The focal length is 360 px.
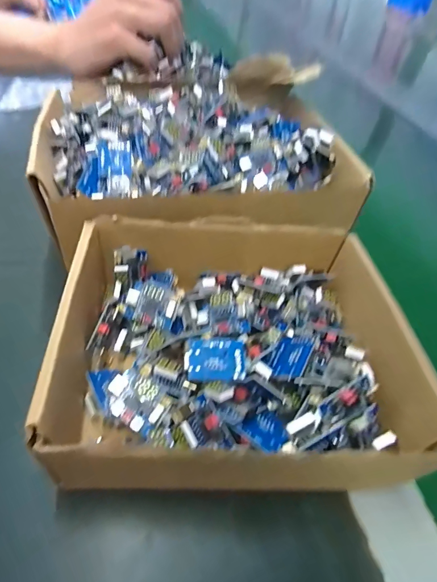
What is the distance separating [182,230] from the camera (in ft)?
0.718

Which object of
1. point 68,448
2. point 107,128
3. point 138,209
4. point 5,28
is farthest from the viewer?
point 5,28

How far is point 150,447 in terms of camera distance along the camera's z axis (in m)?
0.117

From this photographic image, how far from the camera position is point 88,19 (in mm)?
363

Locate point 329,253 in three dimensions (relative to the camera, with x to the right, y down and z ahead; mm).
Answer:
(68, -22, 235)

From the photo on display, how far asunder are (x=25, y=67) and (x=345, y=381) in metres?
0.434

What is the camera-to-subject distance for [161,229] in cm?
21.6

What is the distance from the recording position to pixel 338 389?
0.534ft

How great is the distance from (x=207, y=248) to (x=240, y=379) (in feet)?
0.295

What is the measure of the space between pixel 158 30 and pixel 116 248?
0.264m

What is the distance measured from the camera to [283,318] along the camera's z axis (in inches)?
8.43

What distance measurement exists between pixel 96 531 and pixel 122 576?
0.028 meters

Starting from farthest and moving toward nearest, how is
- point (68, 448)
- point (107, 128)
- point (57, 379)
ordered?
point (107, 128), point (57, 379), point (68, 448)

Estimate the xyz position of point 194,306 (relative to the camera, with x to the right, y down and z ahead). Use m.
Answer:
(-0.016, 0.010, 0.213)

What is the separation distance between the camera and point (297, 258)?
0.234 metres

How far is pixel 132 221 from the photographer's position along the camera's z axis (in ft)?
0.690

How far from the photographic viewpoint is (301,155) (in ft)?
0.858

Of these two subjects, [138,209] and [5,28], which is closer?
[138,209]

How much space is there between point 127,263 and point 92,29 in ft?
0.917

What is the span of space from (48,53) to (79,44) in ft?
0.111

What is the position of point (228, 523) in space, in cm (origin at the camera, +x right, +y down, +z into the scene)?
(0.5, 12.4, 17.7)

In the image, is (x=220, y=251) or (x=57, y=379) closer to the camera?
(x=57, y=379)
